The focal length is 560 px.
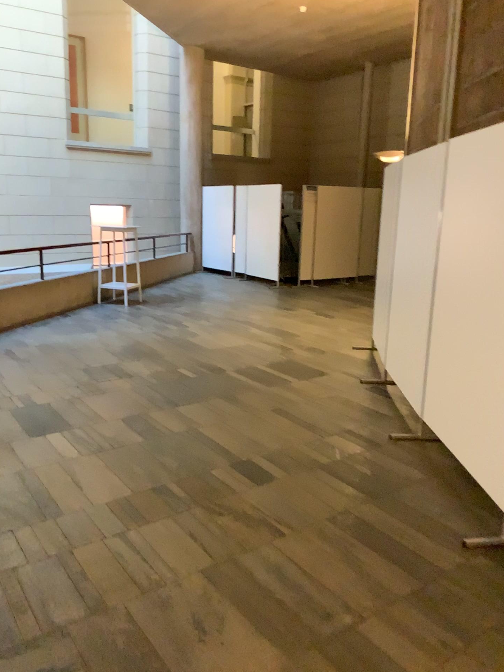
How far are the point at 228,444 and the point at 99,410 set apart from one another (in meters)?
1.14

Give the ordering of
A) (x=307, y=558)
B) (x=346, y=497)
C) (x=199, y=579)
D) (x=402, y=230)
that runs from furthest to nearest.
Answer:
1. (x=402, y=230)
2. (x=346, y=497)
3. (x=307, y=558)
4. (x=199, y=579)

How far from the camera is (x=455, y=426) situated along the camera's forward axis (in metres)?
3.20

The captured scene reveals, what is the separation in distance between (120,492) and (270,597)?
3.65 ft

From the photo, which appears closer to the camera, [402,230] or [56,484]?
[56,484]

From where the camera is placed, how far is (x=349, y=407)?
4.38 meters

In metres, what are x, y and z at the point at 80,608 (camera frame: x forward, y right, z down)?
(2.15, -0.66, 1.04)

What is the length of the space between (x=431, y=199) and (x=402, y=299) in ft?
3.19

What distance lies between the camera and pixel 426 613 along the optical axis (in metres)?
2.16

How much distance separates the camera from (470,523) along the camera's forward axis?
2799mm

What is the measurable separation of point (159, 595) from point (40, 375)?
318 cm

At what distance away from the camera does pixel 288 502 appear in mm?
2953

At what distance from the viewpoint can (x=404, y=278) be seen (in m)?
4.25

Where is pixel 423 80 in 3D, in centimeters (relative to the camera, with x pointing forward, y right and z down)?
(447, 138, -205)

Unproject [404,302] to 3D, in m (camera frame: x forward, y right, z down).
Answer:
(4.25, 1.16, -0.26)

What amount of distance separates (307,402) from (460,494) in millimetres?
1573

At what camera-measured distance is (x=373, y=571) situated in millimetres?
2416

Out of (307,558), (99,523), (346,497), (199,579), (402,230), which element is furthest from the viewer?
(402,230)

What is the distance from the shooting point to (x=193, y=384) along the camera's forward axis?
15.7 feet

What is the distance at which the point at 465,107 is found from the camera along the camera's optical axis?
140 inches

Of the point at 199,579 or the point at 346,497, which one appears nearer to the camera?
the point at 199,579

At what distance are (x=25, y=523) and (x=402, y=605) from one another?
1754 mm

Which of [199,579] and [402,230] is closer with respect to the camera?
[199,579]
